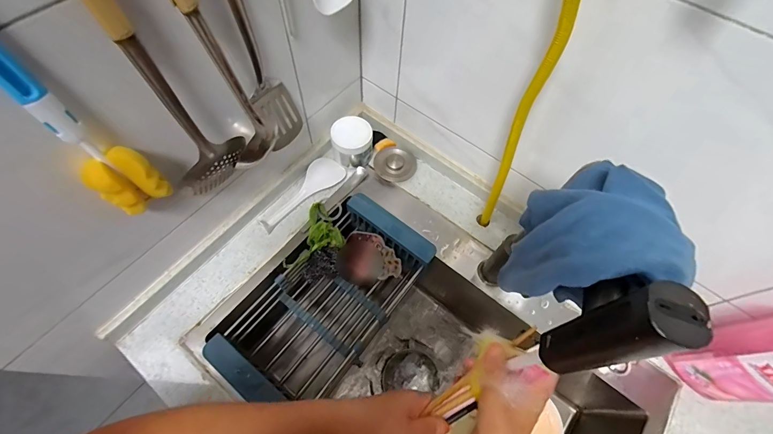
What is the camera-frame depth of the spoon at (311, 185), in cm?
65.6
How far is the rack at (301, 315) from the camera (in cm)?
62.2
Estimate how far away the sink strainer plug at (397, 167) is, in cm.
70.2
